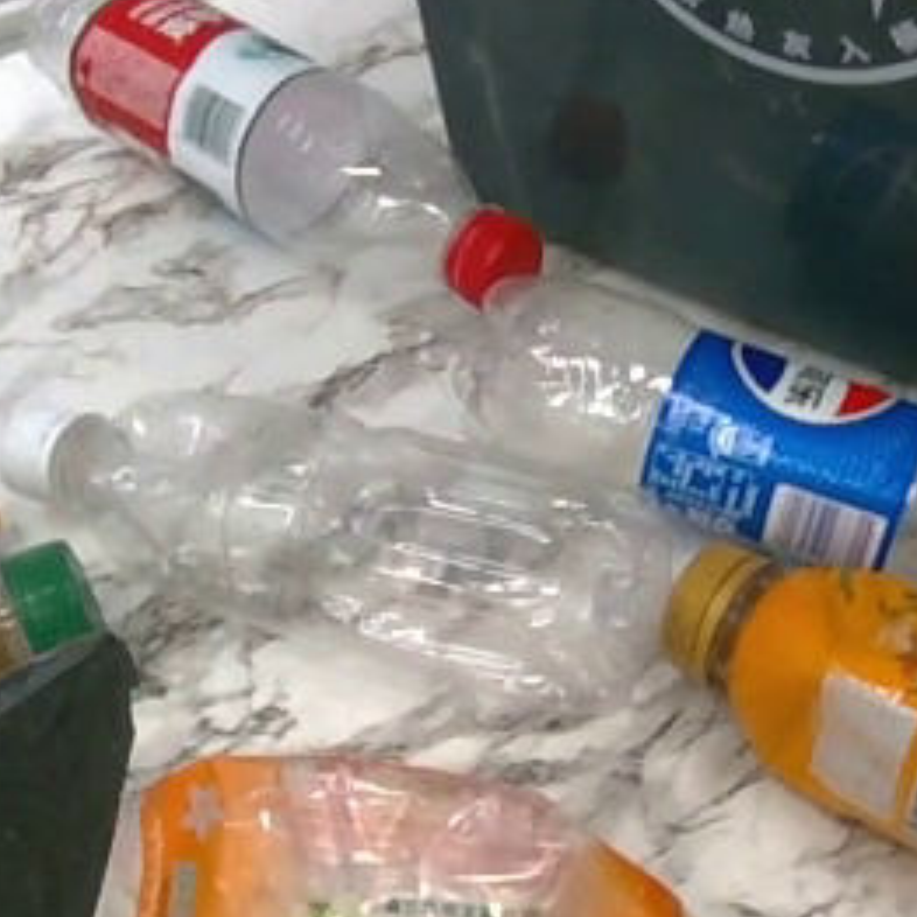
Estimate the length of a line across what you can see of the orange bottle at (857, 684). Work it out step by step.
True span ≈ 6.5 cm
Endpoints: (805, 794), (907, 583)
Apparent span = √((907 - 805)² + (794 - 583)²) = 234 px
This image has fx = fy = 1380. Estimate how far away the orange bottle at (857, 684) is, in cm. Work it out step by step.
Distance from the camera = focal length × true span / apparent span = 1380 × 6.5 / 234 = 38.3 cm
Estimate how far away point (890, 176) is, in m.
0.39
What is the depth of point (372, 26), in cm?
59.8
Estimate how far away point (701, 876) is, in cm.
38.0
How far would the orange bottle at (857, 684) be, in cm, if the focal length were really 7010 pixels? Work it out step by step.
Distance from the camera = focal length × true span / apparent span = 7010 × 6.5 / 234 = 194.7 cm
